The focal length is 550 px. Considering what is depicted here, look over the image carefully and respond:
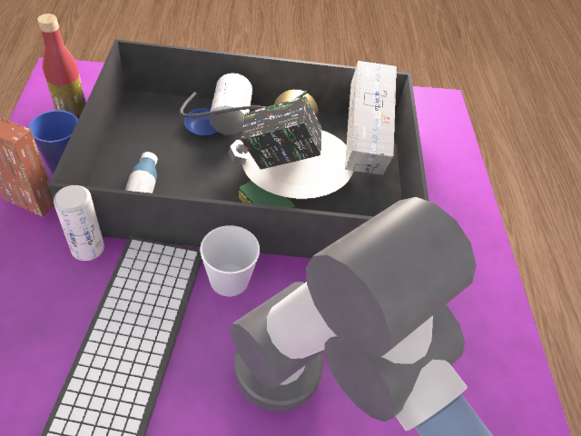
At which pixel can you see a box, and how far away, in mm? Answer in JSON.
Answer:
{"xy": [282, 133], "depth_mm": 892}

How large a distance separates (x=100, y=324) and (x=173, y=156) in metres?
0.381

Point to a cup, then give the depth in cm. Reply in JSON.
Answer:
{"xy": [53, 131], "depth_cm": 99.0}

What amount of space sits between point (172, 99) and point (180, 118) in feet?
0.211

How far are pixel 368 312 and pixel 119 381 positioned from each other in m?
0.478

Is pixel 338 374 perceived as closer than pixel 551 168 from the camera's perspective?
Yes

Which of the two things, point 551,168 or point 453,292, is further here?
point 551,168

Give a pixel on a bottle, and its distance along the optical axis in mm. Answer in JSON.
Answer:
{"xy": [60, 69], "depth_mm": 977}

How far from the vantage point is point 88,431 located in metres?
0.718

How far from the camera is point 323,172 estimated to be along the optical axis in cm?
103.5

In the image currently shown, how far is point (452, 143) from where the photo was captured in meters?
1.177

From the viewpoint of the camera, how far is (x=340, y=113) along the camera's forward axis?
3.936 feet

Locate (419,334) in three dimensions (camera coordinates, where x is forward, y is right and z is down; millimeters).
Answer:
(491, 115, 104)

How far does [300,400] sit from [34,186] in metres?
0.547

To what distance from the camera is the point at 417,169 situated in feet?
3.178

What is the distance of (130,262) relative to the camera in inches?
34.96

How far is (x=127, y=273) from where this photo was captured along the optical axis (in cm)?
87.5

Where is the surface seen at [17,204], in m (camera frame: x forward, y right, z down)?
(0.957, -0.478, -0.023)

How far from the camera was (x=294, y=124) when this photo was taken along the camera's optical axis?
2.874 ft

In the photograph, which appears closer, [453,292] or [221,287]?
[453,292]
